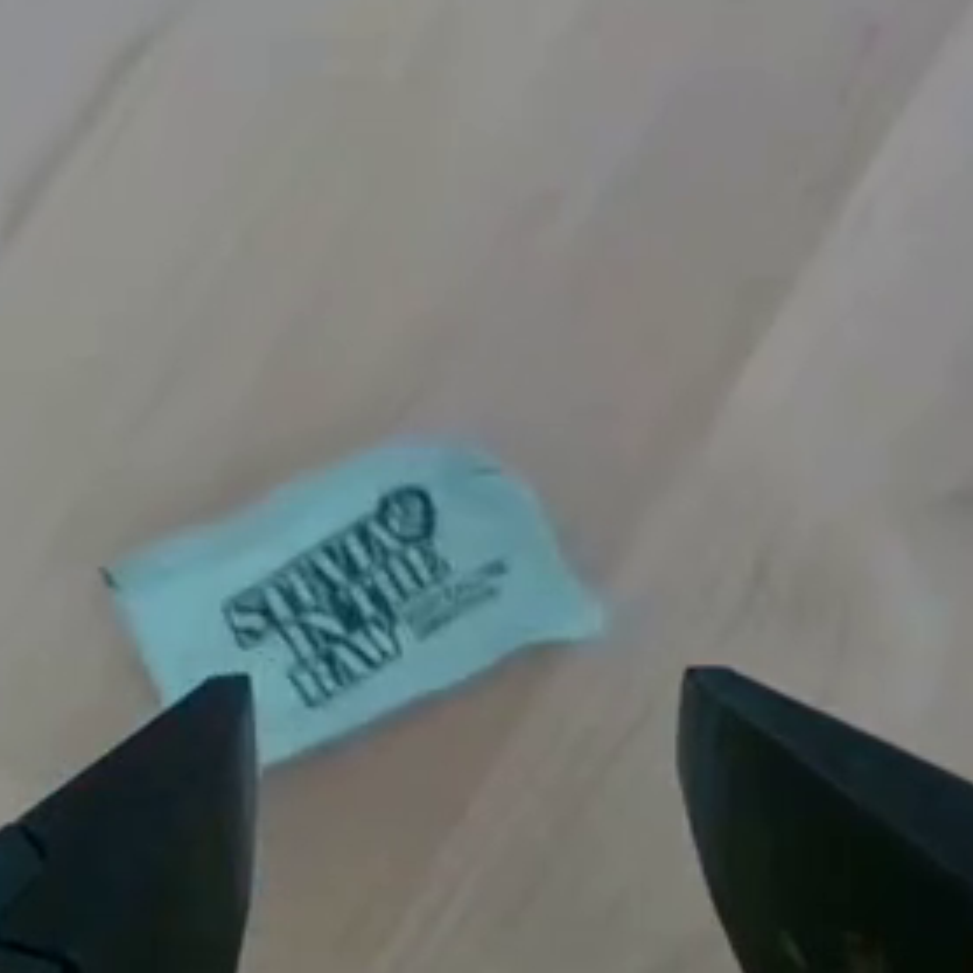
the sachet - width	32 millimeters.
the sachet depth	144 millimeters.
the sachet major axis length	55 millimeters.
